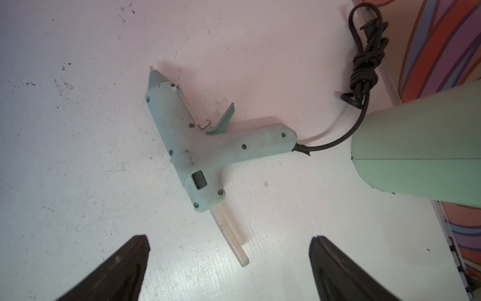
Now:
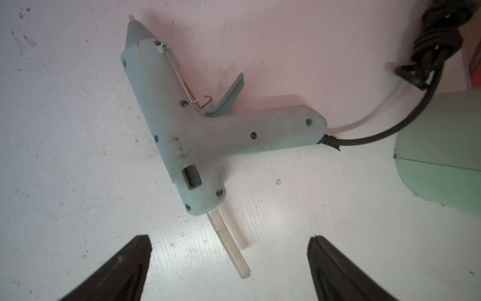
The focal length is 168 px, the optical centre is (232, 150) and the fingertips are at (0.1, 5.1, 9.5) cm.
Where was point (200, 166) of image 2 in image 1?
[205, 171]
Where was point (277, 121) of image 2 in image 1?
[260, 135]
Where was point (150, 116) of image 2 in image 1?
[167, 135]
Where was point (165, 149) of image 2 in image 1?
[178, 159]
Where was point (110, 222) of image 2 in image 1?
[126, 230]
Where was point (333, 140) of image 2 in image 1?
[303, 147]
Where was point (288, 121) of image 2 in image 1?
[268, 135]
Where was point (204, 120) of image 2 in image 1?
[206, 137]
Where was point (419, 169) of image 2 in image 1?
[371, 166]
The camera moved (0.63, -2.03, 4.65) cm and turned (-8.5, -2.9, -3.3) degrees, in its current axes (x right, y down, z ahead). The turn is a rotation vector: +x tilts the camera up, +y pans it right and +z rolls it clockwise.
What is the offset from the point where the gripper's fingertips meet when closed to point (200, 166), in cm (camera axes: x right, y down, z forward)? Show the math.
In image 1: (205, 171)
Lens distortion: small, but non-square pixels can throw off triangulation
Depth by eye ≈ 14.5 cm
Right of the camera = (x − centre x) × depth / focal length = (200 − 232) × 14.5 / 168 = -2.8 cm
Down from the camera = (y − centre y) × depth / focal length = (166 − 150) × 14.5 / 168 = 1.4 cm
Offset = (right, down, depth) − fingertips = (-2.8, 1.4, 14.5) − (0.1, 5.1, 9.5) = (-2.9, -3.7, 5.0) cm
Is that point where the fingertips would close? no
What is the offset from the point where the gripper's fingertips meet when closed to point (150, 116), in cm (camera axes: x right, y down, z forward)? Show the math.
In image 1: (167, 135)
Lens distortion: small
Without the rotation = (167, 135) rotated by (8.5, 2.9, 3.3) degrees = (177, 106)
Parallax in x = 177 − 150 = 27 px
Pixels from centre = 177 − 232 = -55 px
Depth = (focal length × move right − pixels from centre × move ahead) / parallax = (168 × 0.63 − (-55) × 4.65) / 27 = (105.84 − (-255.75)) / 27 = 361.59 / 27 = 13.4 cm
Right of the camera ≈ -6.5 cm
Down from the camera ≈ -2.5 cm
Offset = (right, down, depth) − fingertips = (-6.5, -2.5, 13.4) − (0.1, 5.1, 9.5) = (-6.6, -7.6, 3.9) cm
Is that point where the fingertips would close? no
